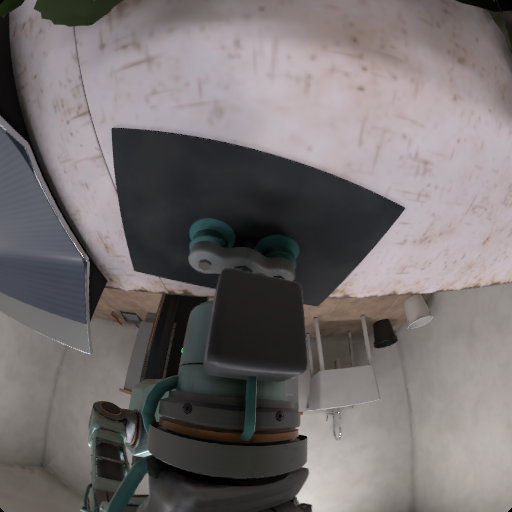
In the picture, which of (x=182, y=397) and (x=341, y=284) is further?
(x=341, y=284)

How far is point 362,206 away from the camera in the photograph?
12.4cm

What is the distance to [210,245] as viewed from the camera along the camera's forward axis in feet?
0.420

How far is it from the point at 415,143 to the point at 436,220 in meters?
0.072

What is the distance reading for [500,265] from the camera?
160mm

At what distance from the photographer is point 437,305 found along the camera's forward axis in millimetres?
1582

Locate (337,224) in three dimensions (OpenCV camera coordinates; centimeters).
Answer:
(5.4, -2.1, 13.6)

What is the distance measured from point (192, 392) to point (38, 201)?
0.182 meters

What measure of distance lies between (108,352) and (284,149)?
3109mm

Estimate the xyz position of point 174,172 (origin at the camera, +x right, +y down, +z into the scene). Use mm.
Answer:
(-47, -48, 112)

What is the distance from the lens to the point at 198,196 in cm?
12.4

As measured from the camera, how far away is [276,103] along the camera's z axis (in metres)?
0.084

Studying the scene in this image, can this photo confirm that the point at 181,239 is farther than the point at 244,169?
Yes

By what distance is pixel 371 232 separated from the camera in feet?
0.457

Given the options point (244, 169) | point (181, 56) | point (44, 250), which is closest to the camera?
point (181, 56)

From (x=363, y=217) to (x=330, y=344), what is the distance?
253.4cm

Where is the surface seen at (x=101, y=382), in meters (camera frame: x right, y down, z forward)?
(-1.915, 1.568, 1.877)

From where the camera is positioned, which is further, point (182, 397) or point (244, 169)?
point (244, 169)

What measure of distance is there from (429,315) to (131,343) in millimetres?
3297

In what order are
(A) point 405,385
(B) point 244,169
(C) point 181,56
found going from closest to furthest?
(C) point 181,56 → (B) point 244,169 → (A) point 405,385

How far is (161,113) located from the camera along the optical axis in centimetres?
8.7

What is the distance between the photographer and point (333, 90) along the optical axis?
76mm
